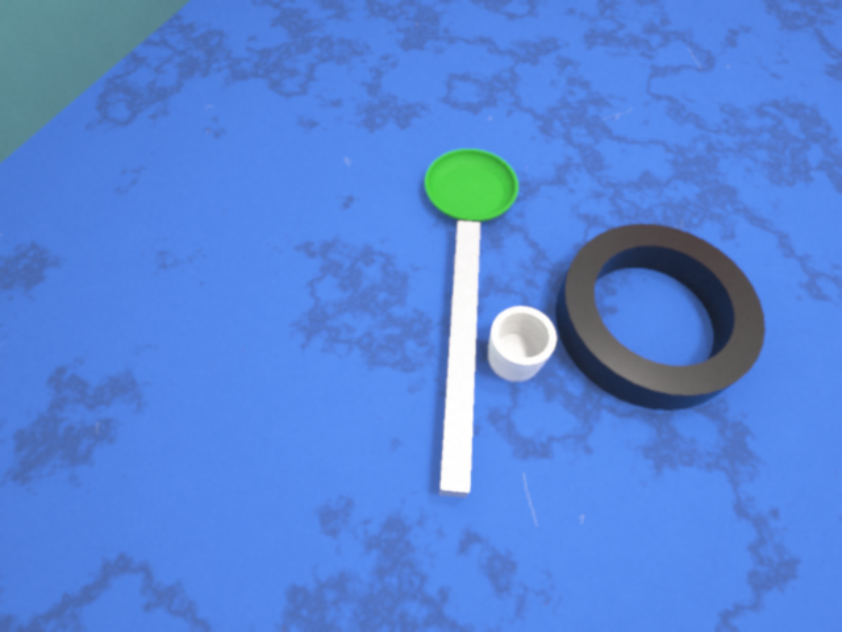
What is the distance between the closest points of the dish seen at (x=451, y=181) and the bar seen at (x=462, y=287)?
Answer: ~0.6 centimetres.
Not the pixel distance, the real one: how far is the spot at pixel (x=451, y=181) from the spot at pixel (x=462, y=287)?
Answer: ~9.2 centimetres.
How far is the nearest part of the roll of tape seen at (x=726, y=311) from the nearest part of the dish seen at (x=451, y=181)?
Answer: ~5.5 centimetres.
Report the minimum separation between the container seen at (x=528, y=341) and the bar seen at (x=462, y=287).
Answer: ~0.8 centimetres.
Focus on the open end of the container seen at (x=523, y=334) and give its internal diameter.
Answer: ~2.7 centimetres.
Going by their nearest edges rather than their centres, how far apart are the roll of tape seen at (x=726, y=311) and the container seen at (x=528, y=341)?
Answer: ~1.3 centimetres.
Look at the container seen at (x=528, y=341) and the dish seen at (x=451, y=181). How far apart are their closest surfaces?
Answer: ~7.5 centimetres.
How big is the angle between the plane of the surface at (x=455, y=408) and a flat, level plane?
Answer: ~0°.
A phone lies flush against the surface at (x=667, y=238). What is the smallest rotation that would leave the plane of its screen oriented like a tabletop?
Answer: ~0°.
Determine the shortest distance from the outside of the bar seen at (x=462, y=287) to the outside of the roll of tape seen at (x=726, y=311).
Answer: ~4.8 centimetres.
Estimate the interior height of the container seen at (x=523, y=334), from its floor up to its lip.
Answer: ~2.4 centimetres.
